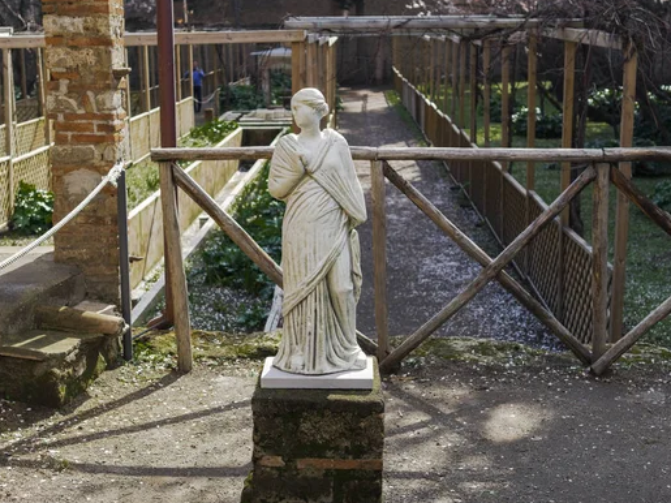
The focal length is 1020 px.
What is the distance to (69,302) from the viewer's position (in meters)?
6.56

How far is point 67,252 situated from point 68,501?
2.29 metres

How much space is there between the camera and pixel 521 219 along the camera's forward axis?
36.2ft

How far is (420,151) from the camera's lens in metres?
6.45

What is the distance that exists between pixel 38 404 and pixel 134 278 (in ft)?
13.0

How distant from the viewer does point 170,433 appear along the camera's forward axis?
5.67m

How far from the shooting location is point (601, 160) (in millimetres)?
6296

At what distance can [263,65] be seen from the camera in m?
16.3

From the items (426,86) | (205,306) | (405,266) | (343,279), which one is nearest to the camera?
(343,279)

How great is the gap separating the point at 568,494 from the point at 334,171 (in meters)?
1.96

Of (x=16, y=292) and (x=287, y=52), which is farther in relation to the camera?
(x=287, y=52)

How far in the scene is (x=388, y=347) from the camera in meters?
6.72

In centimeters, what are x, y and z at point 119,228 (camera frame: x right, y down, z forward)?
(-140, -15, 660)

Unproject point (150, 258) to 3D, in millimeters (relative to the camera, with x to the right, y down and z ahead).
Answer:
(-1924, 75, 10598)

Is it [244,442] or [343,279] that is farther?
[244,442]

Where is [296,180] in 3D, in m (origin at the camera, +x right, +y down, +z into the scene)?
(-0.17, -0.31, 4.52)

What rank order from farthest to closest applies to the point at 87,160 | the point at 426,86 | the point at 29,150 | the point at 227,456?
1. the point at 426,86
2. the point at 29,150
3. the point at 87,160
4. the point at 227,456

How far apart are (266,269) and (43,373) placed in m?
1.56

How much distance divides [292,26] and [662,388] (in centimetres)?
635

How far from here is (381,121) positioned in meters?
27.6

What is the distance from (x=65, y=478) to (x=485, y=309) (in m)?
5.51

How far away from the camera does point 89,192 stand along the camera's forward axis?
6.61 m

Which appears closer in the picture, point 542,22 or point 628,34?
point 628,34
